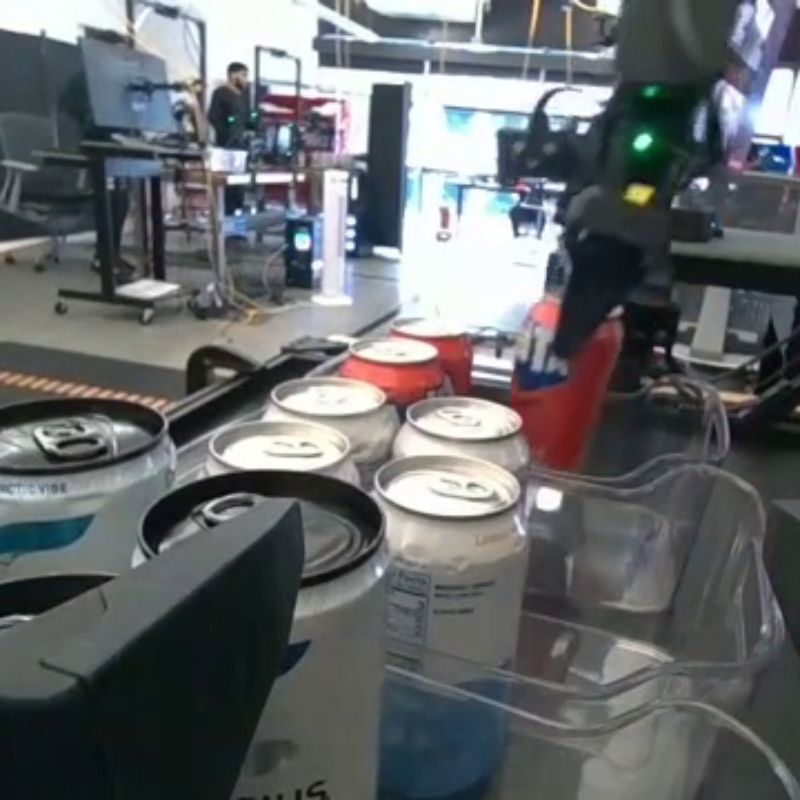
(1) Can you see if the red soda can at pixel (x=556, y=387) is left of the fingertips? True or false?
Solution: False.
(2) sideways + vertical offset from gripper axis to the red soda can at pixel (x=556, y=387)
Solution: The in-plane displacement from the gripper axis to the red soda can at pixel (x=556, y=387) amounts to 37 mm to the right and 91 mm down.
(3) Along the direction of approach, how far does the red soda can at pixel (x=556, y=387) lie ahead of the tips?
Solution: Moving straight along its axis, the tool tip reaches the level of the red soda can at pixel (x=556, y=387) after 343 mm.
